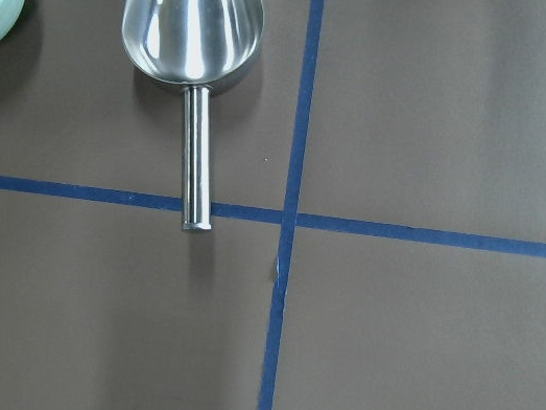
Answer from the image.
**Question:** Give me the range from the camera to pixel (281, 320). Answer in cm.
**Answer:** 34.7 centimeters.

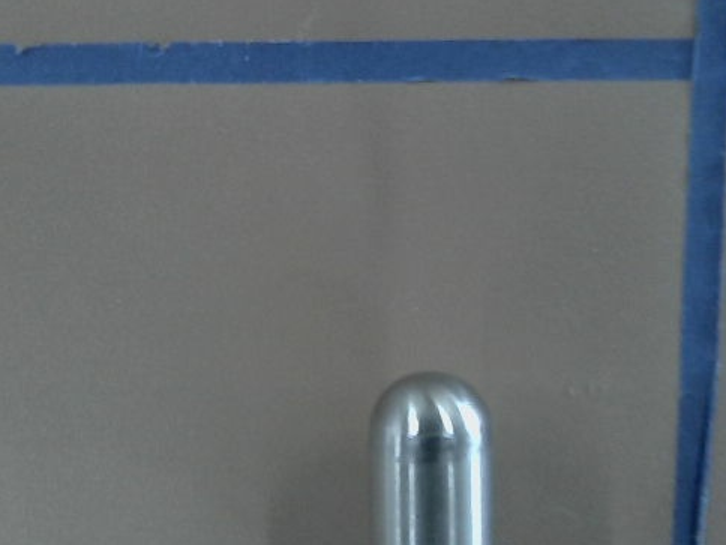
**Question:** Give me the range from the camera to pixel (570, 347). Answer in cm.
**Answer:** 17.6 centimeters.

